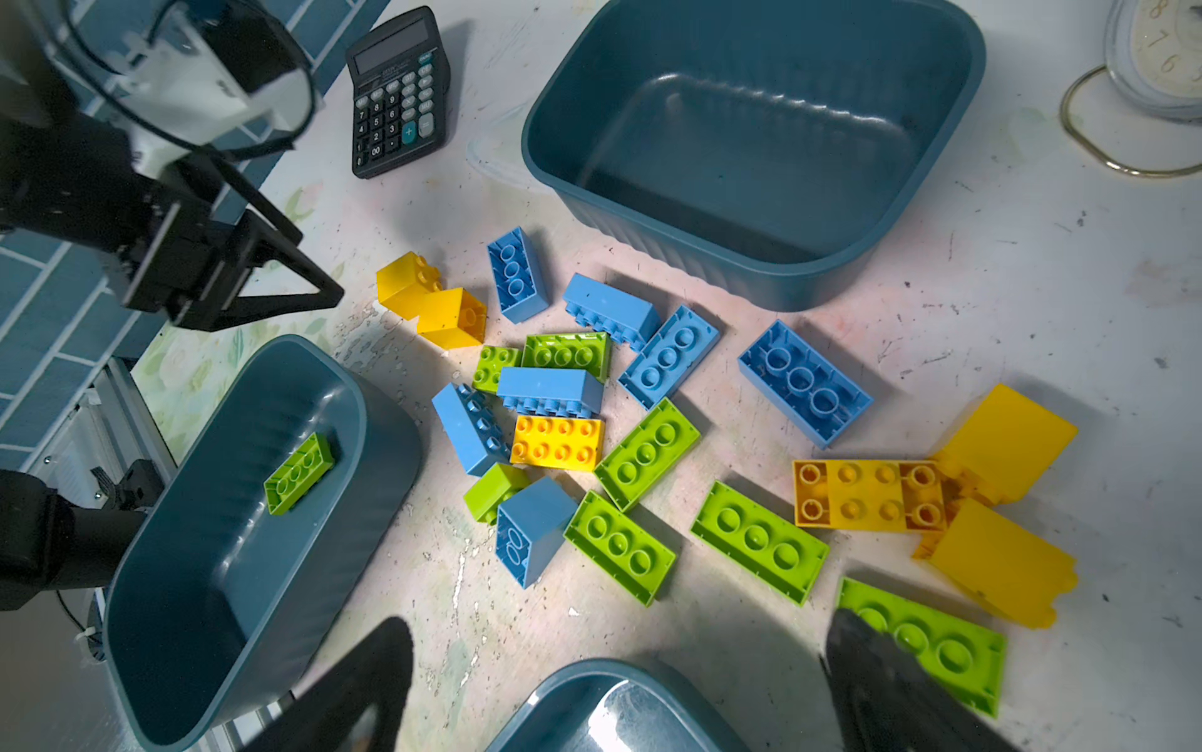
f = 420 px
**After the wrist spins the camera half a turn around its viewing axis, where would the blue brick seen at (803, 385) be relative to the small blue lego seen at (469, 424): right or left? Return JSON.**
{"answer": "left"}

**Seen from the camera, is the motion left or right when the hand shifts sideways from where the blue brick seen at (803, 385) is to where the yellow brick seen at (553, 442) is? Return JSON.**
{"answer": "left"}

**If you numbered the small blue lego seen at (469, 424) and the green brick seen at (778, 552) from right to left, which would get number 1: the green brick seen at (778, 552) or the small blue lego seen at (469, 424)? Return JSON.**
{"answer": "the green brick"}

